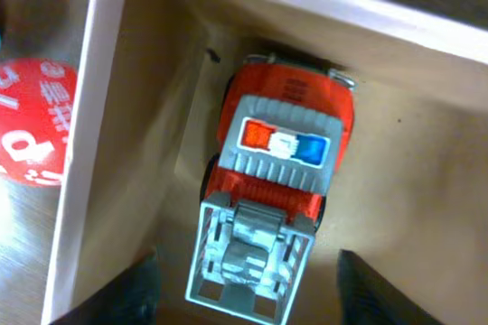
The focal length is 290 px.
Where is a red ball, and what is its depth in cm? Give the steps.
Pixel: (17, 103)
Edge pixels: (6, 176), (23, 60)
Size in pixels = √((23 - 6)² + (176 - 60)²) = 117 px
Real size ≈ 5.4 cm
Distance = focal length · real size / size in pixels = 290 · 5.4 / 117 = 13.4 cm
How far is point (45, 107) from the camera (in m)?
0.129
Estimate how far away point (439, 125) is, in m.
0.160
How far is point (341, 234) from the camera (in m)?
0.180
